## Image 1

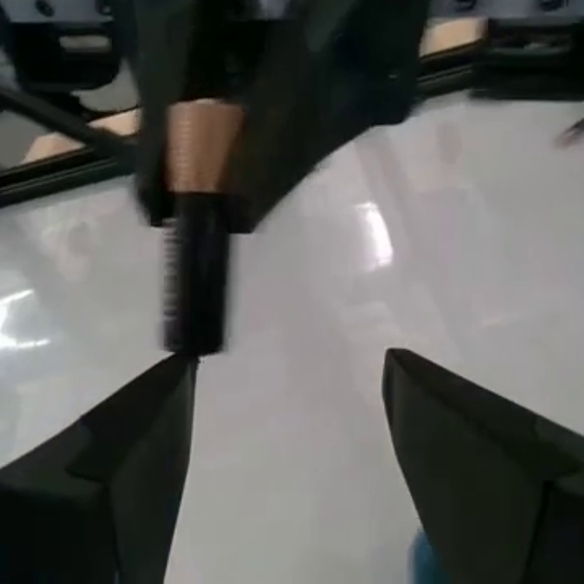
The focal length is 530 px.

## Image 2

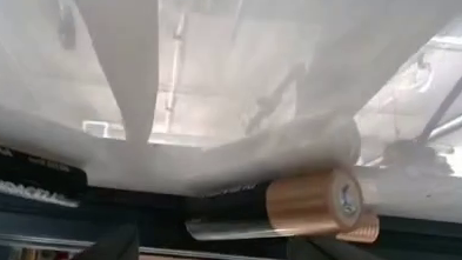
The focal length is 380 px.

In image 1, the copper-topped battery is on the left.
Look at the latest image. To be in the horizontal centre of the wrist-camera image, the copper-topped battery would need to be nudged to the left.
